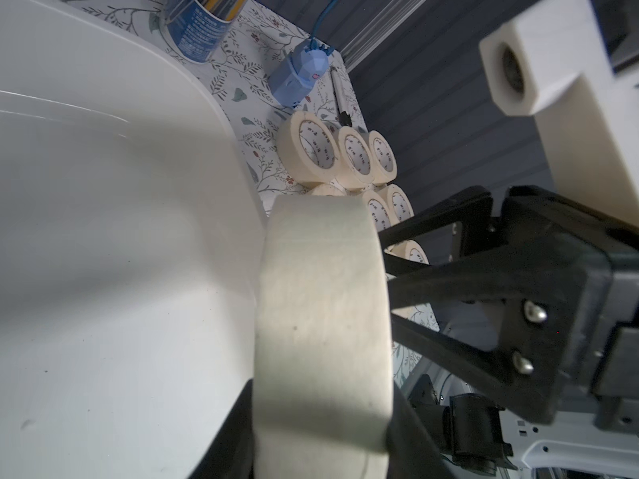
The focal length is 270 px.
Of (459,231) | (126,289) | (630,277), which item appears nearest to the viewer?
(630,277)

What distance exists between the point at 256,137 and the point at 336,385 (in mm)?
381

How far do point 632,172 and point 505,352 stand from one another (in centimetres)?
7.4

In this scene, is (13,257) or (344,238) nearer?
(344,238)

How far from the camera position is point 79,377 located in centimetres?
19.1

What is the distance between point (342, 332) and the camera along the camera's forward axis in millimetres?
71

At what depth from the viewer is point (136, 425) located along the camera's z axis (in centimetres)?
20.5

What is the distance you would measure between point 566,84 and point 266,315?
121mm

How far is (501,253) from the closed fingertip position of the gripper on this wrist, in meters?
0.083

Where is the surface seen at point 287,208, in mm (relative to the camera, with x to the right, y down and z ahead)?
(-11, -10, 96)

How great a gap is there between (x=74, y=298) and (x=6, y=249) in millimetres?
50

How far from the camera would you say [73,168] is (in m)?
0.222

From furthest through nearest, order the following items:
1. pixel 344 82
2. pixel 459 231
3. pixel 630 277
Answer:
1. pixel 344 82
2. pixel 459 231
3. pixel 630 277

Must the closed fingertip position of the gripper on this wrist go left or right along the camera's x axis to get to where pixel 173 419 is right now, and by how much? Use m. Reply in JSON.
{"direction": "left", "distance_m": 0.121}

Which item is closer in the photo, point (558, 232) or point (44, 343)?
point (558, 232)

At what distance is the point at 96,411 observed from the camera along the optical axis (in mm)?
191

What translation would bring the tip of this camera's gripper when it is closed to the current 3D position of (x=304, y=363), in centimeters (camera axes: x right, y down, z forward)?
(-0.3, -2.0, -2.5)

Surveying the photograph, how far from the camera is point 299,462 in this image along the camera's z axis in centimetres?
7.0

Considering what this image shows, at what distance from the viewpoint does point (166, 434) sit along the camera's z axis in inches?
8.52

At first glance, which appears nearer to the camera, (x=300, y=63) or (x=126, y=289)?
(x=126, y=289)

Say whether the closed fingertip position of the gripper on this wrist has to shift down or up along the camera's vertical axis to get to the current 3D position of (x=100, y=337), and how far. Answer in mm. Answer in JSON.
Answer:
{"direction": "down", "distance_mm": 20}

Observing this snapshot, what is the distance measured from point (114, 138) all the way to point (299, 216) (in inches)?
10.03

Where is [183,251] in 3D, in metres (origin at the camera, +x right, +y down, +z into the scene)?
(-0.136, 0.011, 0.267)

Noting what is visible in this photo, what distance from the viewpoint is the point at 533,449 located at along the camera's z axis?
1.077ft

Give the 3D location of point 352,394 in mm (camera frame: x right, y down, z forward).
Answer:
(9, 38, 70)

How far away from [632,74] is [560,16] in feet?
0.096

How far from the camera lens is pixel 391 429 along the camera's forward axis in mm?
71
